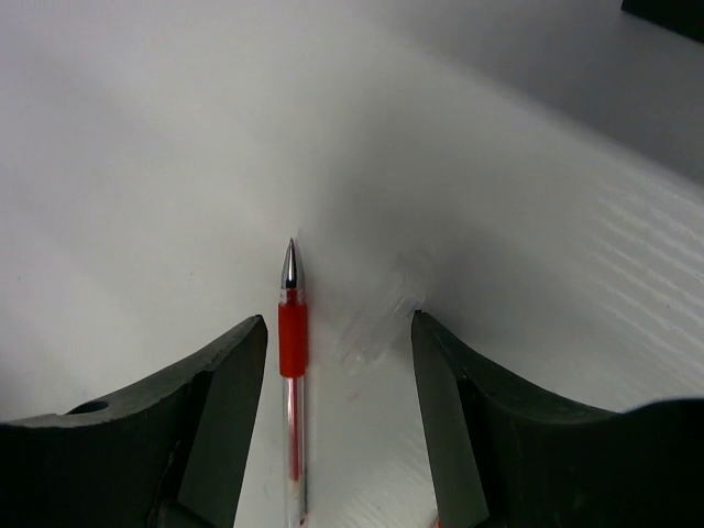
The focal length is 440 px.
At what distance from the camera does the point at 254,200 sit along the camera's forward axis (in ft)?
0.562

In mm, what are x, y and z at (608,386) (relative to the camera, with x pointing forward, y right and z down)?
(126, 75, 35)

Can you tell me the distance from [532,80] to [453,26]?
29mm

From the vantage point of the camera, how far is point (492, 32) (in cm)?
12.2

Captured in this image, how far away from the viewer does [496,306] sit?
137 millimetres

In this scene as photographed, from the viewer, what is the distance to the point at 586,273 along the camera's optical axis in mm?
123

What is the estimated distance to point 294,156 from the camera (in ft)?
0.523

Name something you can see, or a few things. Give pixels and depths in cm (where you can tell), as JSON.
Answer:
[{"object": "clear cap", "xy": [380, 320]}, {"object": "red pen", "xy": [292, 362], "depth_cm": 16.9}]

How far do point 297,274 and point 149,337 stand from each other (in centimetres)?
10.3

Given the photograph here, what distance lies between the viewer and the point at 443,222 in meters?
0.139

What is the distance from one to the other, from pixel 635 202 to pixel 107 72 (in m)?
0.217

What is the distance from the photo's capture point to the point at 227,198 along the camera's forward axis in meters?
0.178

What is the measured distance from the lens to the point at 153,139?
0.191 meters

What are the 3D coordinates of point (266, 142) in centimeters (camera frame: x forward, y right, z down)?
(16.4, -3.3, -4.7)

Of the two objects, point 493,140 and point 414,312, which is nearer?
point 493,140

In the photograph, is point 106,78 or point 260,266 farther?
point 106,78

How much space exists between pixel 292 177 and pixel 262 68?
4.1 cm

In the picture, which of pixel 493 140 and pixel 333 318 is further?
pixel 333 318
